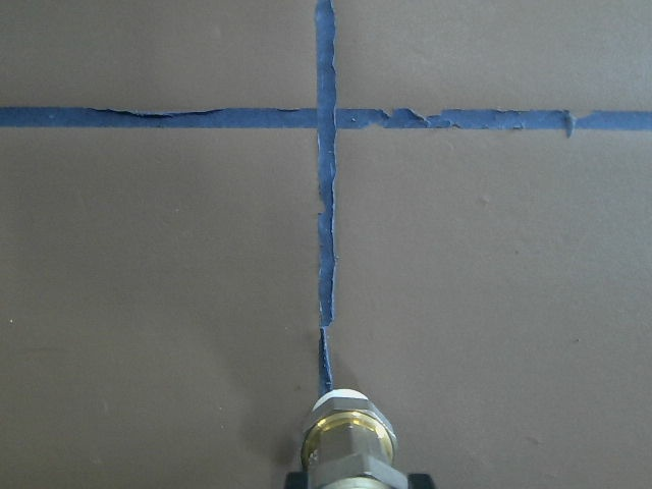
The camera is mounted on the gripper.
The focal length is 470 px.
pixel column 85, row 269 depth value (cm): 23.4
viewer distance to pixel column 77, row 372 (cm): 23.4
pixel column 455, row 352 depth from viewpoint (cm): 24.4
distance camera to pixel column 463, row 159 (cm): 24.3
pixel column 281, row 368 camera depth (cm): 23.9
